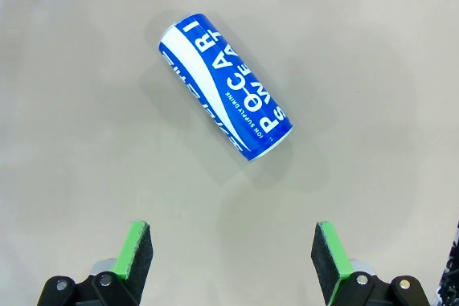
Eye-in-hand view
1. Tell me the width of the blue can in the real world. (Unit: centimetres)
5.1cm
2. The blue can length? (Unit: centimetres)
13.0cm
3. Range to the blue can? (Unit: centimetres)
22.9cm
